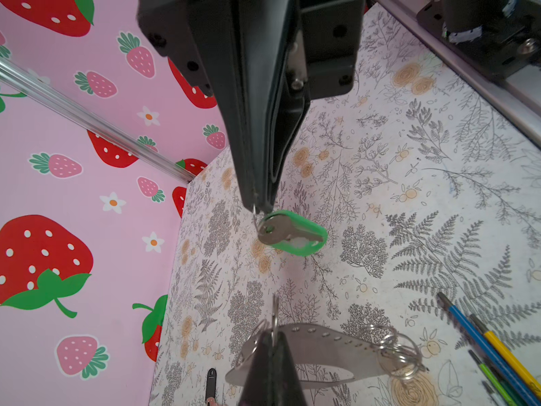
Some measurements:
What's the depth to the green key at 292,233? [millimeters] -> I'd say 109 mm.
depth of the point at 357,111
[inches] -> About 15.6 in from the camera.
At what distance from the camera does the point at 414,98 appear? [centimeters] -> Around 32.8 cm.
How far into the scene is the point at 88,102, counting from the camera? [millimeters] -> 658 mm, roughly.
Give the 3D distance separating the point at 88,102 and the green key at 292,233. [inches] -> Looks like 31.8 in.
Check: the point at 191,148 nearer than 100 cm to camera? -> yes
